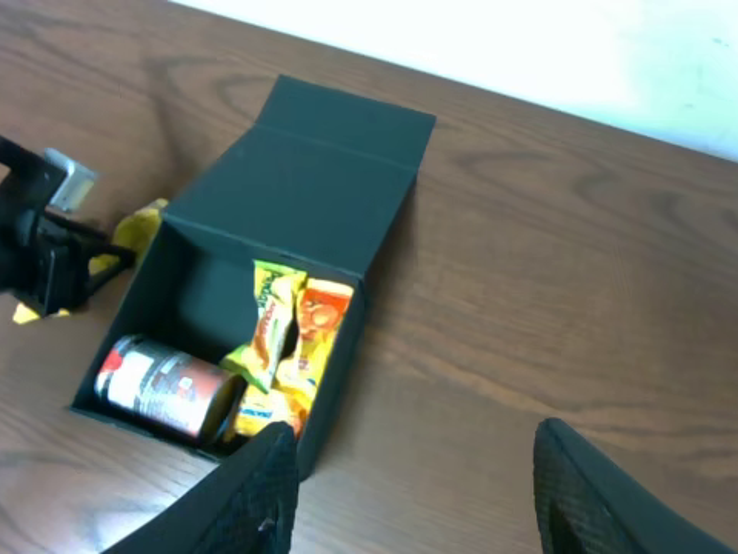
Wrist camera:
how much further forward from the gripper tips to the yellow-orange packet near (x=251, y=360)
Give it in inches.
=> 12.3
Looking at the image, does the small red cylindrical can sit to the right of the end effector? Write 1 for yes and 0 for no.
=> 0
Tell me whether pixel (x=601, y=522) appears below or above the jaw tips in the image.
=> below
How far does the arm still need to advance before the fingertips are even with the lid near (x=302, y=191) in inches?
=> 16.8
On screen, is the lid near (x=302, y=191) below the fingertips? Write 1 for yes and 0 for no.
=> 0
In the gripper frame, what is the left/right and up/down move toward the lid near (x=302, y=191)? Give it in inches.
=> left 4.4, down 2.5
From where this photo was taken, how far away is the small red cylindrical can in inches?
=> 16.6
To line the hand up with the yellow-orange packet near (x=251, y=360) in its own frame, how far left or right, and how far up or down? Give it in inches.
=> left 5.8, down 7.5
